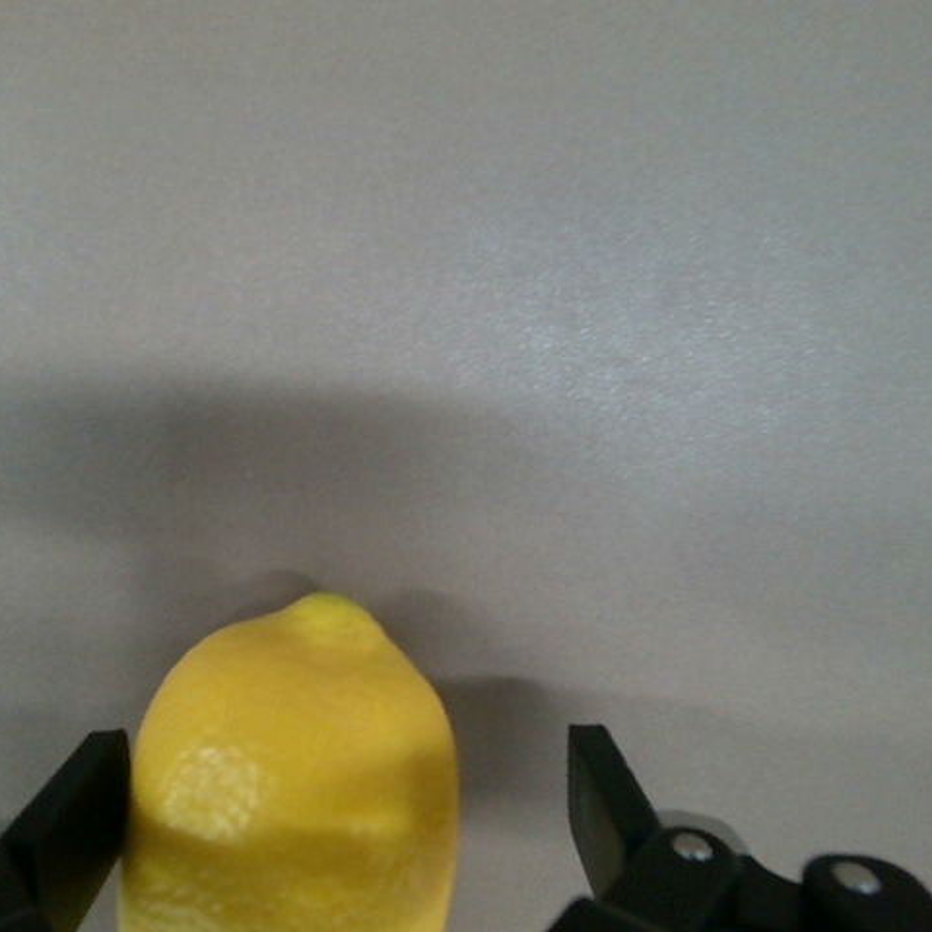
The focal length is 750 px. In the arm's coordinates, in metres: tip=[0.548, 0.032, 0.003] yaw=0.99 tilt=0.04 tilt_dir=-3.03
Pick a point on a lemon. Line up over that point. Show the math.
Lemon: at (296, 775)
Where the gripper would land: (349, 742)
Gap right in the image ≈ -0.005 m
Gap up in the image ≈ 0.013 m (measured parallel to the ground, though from here the point appears below the landing spot)
Image right, in the arm's axes = (cos(yaw), sin(yaw)) = (cos(0.99), sin(0.99)) = (0.549, 0.836)
Image up, in the arm's axes = (-sin(yaw), cos(yaw)) = (-0.836, 0.549)
Move = gap right × image right + gap up × image up = -0.005 × (0.549, 0.836) + 0.013 × (-0.836, 0.549) = (-0.014, 0.003) m
New position = tip + move = (0.548, 0.032) + (-0.014, 0.003) = (0.534, 0.035) m
Length of the move = √((-0.014)² + 0.003²) = 0.014 m
Lined up to begin with (within 0.02 m)? 0.014 < 0.02, so yes
